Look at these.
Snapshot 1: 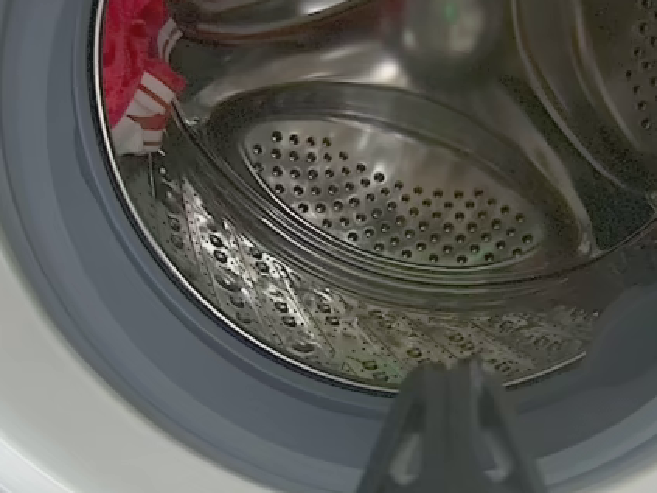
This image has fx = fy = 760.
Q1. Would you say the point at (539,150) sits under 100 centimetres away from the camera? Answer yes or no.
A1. yes

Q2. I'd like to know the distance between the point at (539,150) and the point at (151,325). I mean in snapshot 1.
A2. Best guess: 41.9 centimetres.

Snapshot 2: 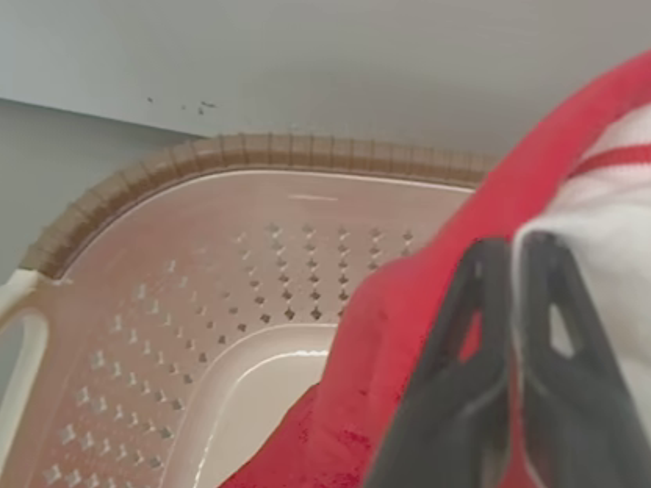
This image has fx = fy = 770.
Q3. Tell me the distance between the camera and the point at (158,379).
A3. Around 34.7 centimetres.

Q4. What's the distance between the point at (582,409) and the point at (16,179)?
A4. ~41.7 centimetres

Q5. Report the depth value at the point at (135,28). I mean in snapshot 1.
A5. Close to 46.3 centimetres.

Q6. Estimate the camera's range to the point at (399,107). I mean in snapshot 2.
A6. Roughly 32.7 centimetres from the viewpoint.

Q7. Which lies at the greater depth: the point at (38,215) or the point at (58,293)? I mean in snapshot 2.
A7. the point at (38,215)

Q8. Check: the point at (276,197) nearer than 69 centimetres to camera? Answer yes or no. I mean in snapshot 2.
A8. yes

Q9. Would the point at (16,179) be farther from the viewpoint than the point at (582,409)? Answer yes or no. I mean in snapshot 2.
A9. yes

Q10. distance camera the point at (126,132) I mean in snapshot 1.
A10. The point at (126,132) sits about 54.0 centimetres away.

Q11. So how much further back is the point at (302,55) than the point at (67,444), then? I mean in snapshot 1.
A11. Depth difference is 29.3 centimetres.

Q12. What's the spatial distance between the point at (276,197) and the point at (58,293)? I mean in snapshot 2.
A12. It comes to 7.4 centimetres.

